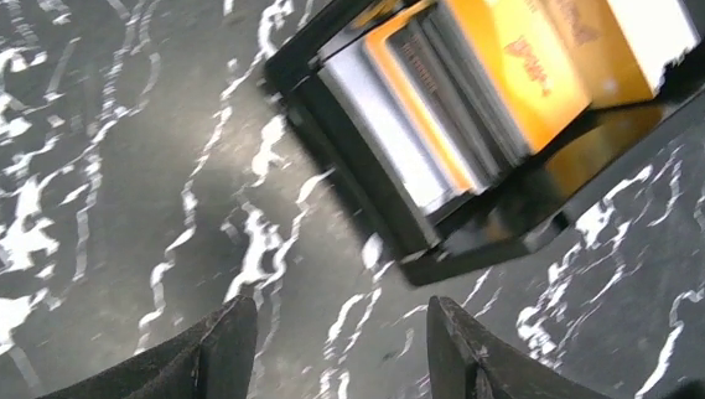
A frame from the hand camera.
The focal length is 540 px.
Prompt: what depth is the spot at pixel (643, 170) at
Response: 30.9 centimeters

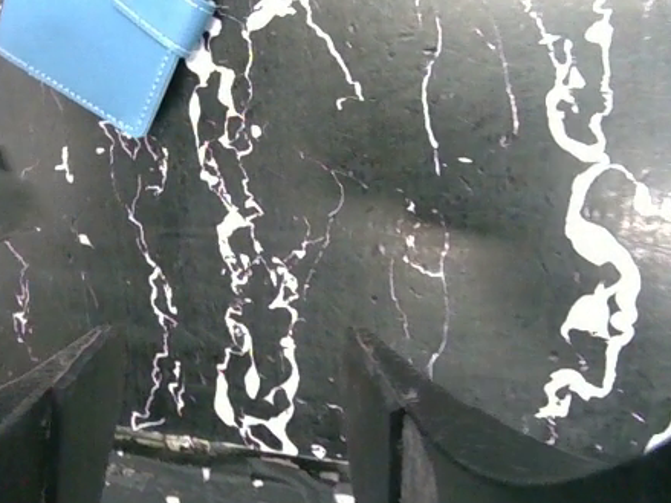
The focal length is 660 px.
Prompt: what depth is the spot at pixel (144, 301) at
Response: 29.4 centimeters

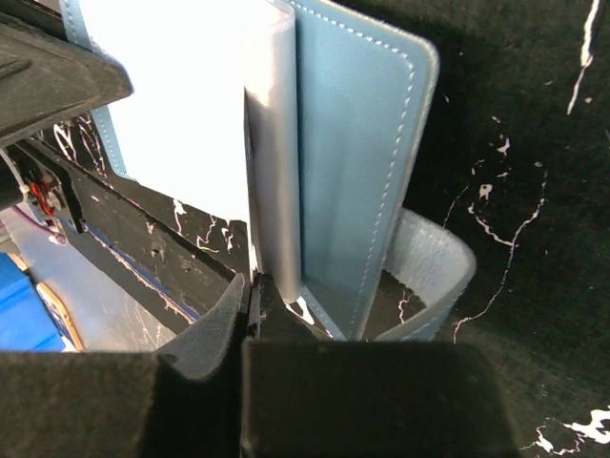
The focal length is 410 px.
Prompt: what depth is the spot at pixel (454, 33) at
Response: 10.2 centimeters

